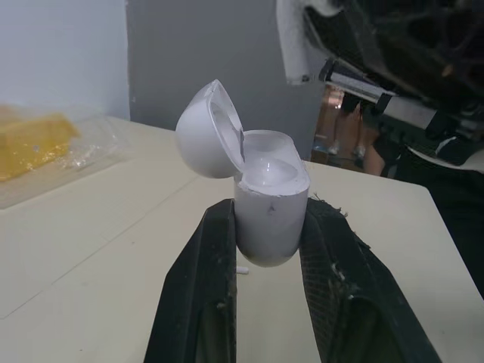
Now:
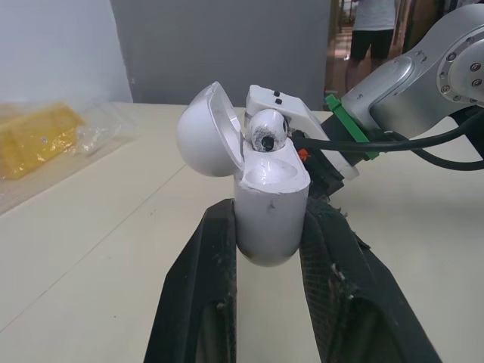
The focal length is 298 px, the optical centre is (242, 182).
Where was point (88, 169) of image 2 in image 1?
[77, 185]
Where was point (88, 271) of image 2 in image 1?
[64, 296]
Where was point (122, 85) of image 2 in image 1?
[122, 102]
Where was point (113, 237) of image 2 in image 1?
[94, 262]
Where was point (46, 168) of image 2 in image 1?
[33, 178]
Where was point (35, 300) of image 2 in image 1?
[3, 323]
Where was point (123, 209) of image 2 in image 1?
[108, 233]
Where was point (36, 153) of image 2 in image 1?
[27, 162]
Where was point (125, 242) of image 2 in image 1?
[106, 269]
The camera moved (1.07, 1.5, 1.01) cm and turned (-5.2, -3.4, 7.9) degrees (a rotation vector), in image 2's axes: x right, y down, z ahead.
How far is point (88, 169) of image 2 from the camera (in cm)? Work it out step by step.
In image 1: (77, 185)
Lens distortion: small
Corrected for the turn = (77, 185) rotated by (5.2, 3.4, -7.9) degrees = (99, 179)
Disparity in x = 99 - 88 = 11 px
Pixels from centre = 99 - 242 = -143 px
Depth = (focal length * move right - pixels from centre * move ahead) / disparity = (298 * 1.07 - (-143) * 1.01) / 11 = (318.86 - (-144.43)) / 11 = 463.29 / 11 = 42.1 cm
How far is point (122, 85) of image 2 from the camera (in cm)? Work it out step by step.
In image 1: (122, 102)
Lens distortion: small
Corrected for the turn = (122, 102) rotated by (5.2, 3.4, -7.9) degrees = (128, 91)
Disparity in x = 128 - 122 = 6 px, too small to triangulate
Estimated depth ~ 79.5 cm
